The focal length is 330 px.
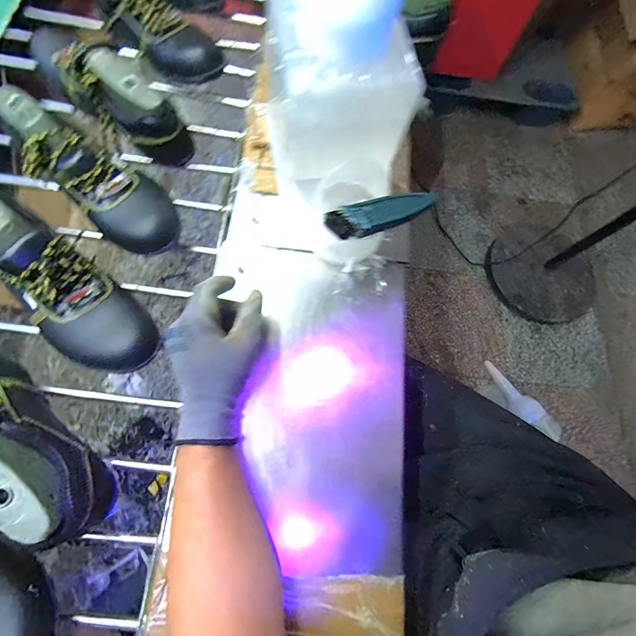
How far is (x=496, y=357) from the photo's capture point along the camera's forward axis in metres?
1.136

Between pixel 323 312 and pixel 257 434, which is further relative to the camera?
pixel 323 312

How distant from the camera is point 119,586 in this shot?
52.7cm

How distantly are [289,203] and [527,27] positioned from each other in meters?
1.385

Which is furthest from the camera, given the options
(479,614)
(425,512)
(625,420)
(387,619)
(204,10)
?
(625,420)

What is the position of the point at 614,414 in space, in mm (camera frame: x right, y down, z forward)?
(964, 313, 1087)

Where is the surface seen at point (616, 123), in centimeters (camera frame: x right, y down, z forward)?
(114.7, -74.6, 128.2)

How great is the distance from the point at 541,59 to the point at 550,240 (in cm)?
67.0

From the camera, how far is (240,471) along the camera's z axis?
0.315 metres

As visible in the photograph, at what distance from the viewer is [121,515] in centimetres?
53.8

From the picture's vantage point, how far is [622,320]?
1.153 meters

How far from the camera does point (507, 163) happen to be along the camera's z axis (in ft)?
4.435

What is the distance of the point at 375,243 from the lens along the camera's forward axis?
0.436 m

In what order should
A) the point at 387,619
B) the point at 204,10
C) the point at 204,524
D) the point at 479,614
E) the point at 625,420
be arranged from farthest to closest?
the point at 625,420 → the point at 204,10 → the point at 387,619 → the point at 204,524 → the point at 479,614

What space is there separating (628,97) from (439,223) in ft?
2.542

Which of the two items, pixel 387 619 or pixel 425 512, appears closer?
pixel 387 619

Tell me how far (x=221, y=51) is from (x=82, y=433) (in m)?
0.662

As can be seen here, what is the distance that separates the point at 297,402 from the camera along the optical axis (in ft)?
1.229

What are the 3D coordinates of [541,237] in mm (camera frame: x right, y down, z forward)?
(825, -299, 1233)

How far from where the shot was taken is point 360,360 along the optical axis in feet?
1.304

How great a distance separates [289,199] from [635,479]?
1.312 meters

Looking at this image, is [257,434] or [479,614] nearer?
[479,614]

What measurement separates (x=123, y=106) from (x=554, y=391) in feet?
4.368
